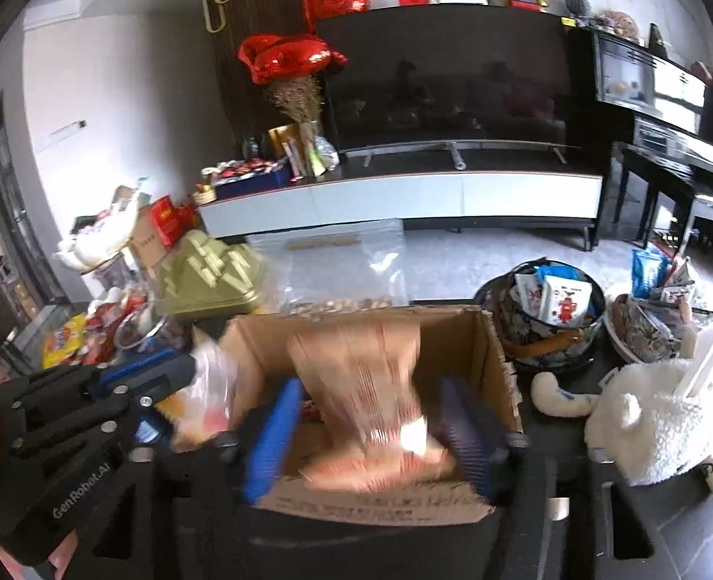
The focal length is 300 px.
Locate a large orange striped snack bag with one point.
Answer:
(367, 383)

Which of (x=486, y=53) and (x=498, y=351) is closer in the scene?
(x=498, y=351)

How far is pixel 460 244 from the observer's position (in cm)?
134.9

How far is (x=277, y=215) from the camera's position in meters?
1.363

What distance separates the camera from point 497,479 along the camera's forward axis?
6.7 cm

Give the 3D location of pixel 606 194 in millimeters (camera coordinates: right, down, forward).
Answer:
(1109, -441, 954)

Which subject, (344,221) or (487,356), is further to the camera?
(344,221)

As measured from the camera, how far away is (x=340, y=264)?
37.6 centimetres

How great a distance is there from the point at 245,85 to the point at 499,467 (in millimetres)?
1821

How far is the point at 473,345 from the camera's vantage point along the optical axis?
0.256 m

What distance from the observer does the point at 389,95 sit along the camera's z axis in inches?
47.15

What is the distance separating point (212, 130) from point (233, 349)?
3.362 meters

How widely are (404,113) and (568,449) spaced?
1.429m

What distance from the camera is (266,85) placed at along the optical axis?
1225 millimetres

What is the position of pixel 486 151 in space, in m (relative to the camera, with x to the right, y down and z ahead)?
(0.629, -0.683, 1.272)

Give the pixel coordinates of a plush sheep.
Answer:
(661, 417)

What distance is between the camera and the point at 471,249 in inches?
51.32

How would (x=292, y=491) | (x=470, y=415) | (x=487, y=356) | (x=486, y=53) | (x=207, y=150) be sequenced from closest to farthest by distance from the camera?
(x=470, y=415), (x=292, y=491), (x=487, y=356), (x=486, y=53), (x=207, y=150)

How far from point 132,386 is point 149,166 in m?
2.764
